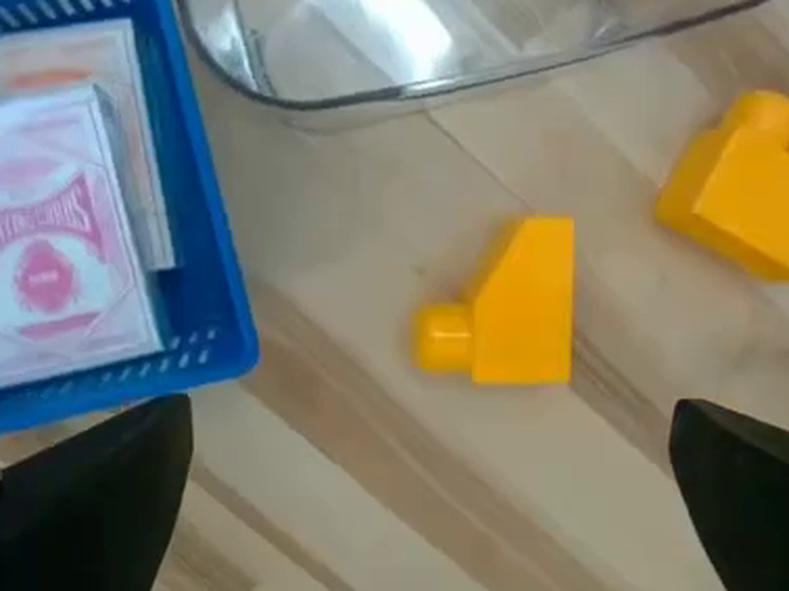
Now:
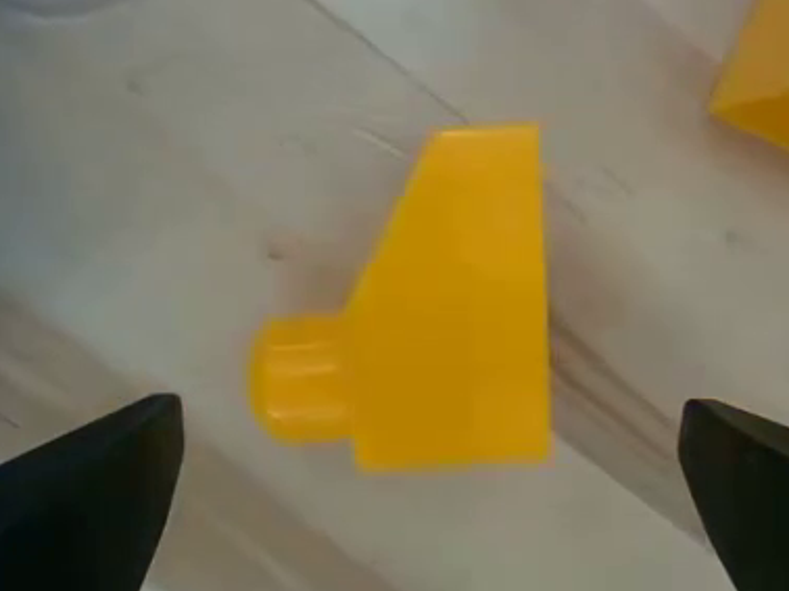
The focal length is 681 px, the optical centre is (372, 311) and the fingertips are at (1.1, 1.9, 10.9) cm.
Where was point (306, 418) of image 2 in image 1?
[448, 359]
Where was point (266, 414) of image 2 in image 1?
[422, 356]
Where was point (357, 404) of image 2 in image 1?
[476, 351]
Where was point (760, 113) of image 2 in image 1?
[678, 220]
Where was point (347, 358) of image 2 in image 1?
[473, 328]
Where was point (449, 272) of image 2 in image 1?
[529, 288]
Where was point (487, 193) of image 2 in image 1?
[550, 251]
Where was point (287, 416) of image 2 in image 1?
[438, 357]
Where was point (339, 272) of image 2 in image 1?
[454, 284]
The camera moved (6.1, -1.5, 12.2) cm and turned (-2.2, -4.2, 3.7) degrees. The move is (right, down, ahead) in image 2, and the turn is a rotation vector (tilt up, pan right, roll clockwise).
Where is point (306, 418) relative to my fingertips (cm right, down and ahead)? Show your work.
Same point in image 1: (448, 359)
Lens distortion: small
With the camera's turn undone = (448, 359) rotated by (2.2, 4.2, -3.7) degrees = (501, 327)
Disparity in x = 501 - 306 = 195 px
Pixels from centre = 501 - 372 = 129 px
Depth = (focal length * move right - pixels from centre * move ahead) / disparity = (681 * 6.1 - 129 * 12.2) / 195 = (4154.1 - 1573.8) / 195 = 2580.3 / 195 = 13.2 cm
Right of the camera = (x - centre x) * depth / focal length = (306 - 372) * 13.2 / 681 = -1.3 cm
Down from the camera = (y - centre y) * depth / focal length = (418 - 311) * 13.2 / 681 = 2.1 cm
Offset = (right, down, depth) - fingertips = (-1.3, 2.1, 13.2) - (1.1, 1.9, 10.9) = (-2.4, 0.2, 2.3) cm
Between the fingers? no
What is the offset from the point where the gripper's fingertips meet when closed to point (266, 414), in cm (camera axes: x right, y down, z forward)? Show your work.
Same point in image 1: (422, 356)
Lens distortion: small
With the camera's turn undone = (422, 356) rotated by (2.2, 4.2, -3.7) degrees = (474, 325)
Disparity in x = 474 - 266 = 208 px
Pixels from centre = 474 - 372 = 102 px
Depth = (focal length * move right - pixels from centre * move ahead) / disparity = (681 * 6.1 - 102 * 12.2) / 208 = (4154.1 - 1244.4) / 208 = 2909.7 / 208 = 14.0 cm
Right of the camera = (x - centre x) * depth / focal length = (266 - 372) * 14.0 / 681 = -2.2 cm
Down from the camera = (y - centre y) * depth / focal length = (414 - 311) * 14.0 / 681 = 2.1 cm
Offset = (right, down, depth) - fingertips = (-2.2, 2.1, 14.0) - (1.1, 1.9, 10.9) = (-3.3, 0.2, 3.1) cm
Between the fingers? no
